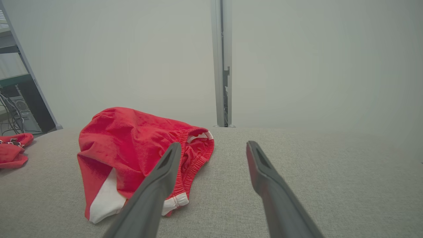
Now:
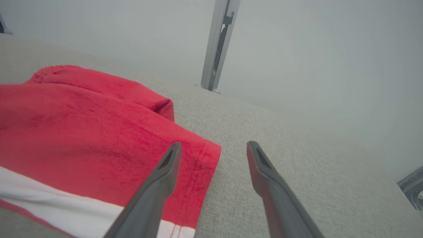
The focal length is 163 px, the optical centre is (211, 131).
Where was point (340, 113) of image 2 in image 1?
[346, 113]
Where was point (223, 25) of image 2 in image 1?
[224, 76]
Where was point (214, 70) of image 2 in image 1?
[225, 109]
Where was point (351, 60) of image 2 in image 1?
[334, 70]
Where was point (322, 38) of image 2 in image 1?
[303, 62]
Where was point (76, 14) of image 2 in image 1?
[113, 100]
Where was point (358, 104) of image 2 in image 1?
[357, 100]
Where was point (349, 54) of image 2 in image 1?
[330, 66]
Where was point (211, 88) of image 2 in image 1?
[226, 125]
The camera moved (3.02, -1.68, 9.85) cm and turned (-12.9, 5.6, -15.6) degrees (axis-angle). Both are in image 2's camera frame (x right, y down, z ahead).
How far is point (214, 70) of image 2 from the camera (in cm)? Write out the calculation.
Same point in image 1: (225, 109)
Lens distortion: small
Corrected for the turn = (225, 109) rotated by (12.9, -5.6, 15.6) degrees = (220, 73)
Disparity in x = 220 - 214 = 6 px, too small to triangulate
Depth ≈ 61.5 cm
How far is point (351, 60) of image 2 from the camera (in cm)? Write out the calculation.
Same point in image 1: (334, 70)
Lens distortion: too large to triangulate
Depth ≈ 48.8 cm
